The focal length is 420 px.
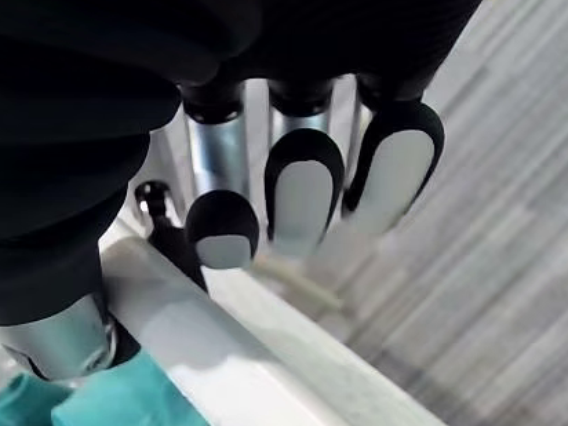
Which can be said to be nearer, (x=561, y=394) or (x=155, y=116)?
(x=155, y=116)

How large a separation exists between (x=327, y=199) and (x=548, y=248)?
2.282ft

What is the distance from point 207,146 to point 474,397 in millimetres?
670

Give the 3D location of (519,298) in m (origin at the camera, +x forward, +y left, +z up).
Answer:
(0.649, -0.369, -0.135)

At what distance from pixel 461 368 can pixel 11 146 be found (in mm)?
726

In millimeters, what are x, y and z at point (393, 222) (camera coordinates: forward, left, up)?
(118, -31, -3)

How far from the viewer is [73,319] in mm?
82

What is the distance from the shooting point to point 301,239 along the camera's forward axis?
107mm

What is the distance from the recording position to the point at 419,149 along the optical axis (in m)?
0.097

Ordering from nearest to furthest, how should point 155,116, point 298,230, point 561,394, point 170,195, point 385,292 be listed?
point 155,116 < point 298,230 < point 170,195 < point 561,394 < point 385,292

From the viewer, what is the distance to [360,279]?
2.902ft

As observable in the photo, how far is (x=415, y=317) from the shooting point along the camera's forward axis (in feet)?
2.466

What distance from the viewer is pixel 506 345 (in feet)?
2.051

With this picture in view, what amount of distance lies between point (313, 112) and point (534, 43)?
0.995 m

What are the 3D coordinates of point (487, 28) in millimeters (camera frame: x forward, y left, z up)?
(1004, -467, 422)

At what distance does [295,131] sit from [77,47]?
0.185ft

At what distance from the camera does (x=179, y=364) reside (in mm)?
94

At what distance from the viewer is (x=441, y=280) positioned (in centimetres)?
75.5

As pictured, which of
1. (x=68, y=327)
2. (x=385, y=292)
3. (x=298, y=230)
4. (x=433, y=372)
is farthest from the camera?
(x=385, y=292)

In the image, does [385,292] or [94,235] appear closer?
[94,235]

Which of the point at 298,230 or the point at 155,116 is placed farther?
the point at 298,230

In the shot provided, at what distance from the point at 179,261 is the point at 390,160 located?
5.9cm

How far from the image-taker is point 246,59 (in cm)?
7.3
